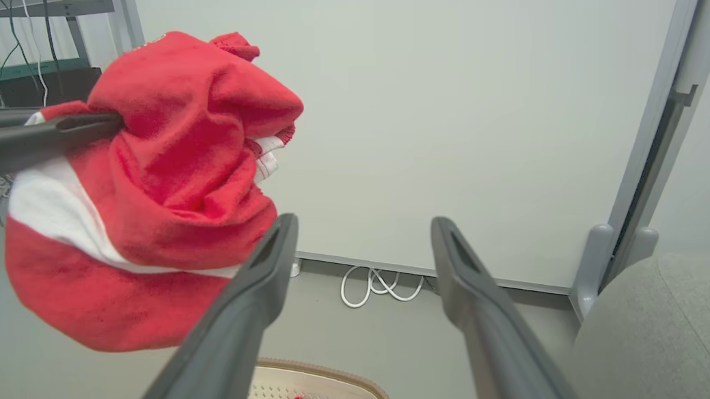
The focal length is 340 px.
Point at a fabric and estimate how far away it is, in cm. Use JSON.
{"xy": [143, 212], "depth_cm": 12.8}
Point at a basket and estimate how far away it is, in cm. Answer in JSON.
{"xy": [350, 397], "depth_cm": 45.4}
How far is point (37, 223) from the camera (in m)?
0.13
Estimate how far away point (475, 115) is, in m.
0.60
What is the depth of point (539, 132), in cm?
58.5
